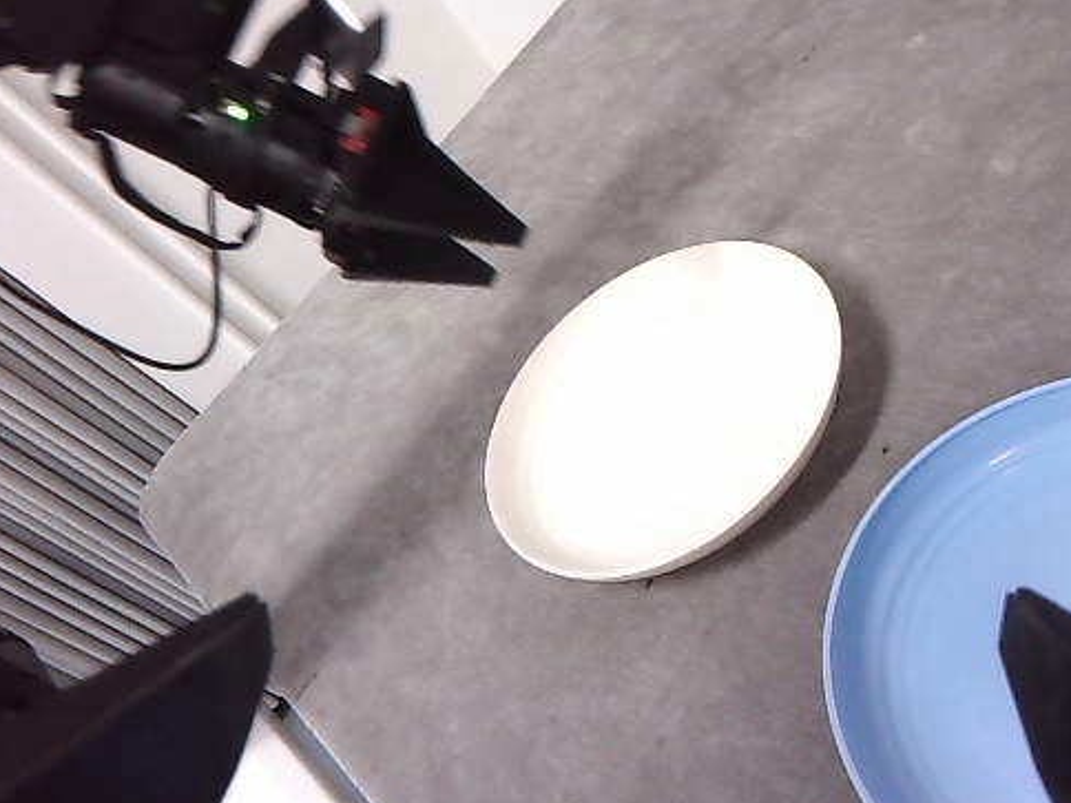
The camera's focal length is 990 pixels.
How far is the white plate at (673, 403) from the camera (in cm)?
47.2
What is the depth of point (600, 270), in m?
0.63
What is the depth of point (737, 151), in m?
0.63
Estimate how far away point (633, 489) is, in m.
0.48
